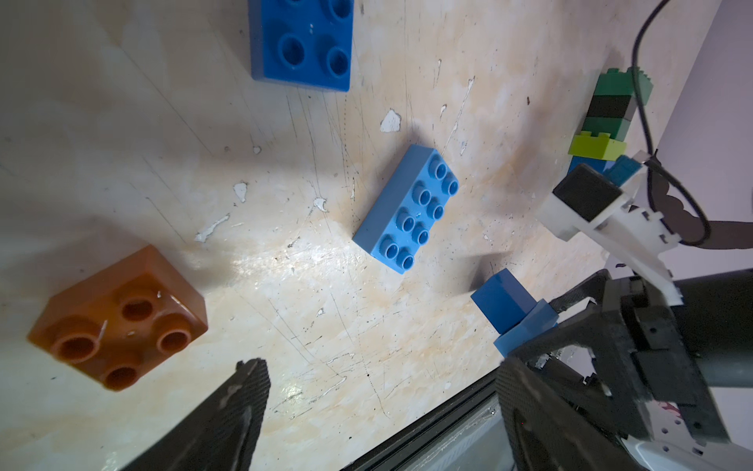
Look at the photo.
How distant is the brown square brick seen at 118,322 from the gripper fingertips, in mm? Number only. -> 86
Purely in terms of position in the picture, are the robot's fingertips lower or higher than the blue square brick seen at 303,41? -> Lower
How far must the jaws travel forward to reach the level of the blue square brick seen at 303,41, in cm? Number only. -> 4
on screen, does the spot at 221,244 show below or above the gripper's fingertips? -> Above
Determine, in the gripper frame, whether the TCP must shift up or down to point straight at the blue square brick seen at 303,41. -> up
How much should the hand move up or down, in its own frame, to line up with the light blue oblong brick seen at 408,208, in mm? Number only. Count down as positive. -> -32
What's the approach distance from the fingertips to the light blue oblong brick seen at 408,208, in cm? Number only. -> 7
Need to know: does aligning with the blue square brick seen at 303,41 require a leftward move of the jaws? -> Yes
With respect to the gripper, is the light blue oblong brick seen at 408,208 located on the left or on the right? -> right
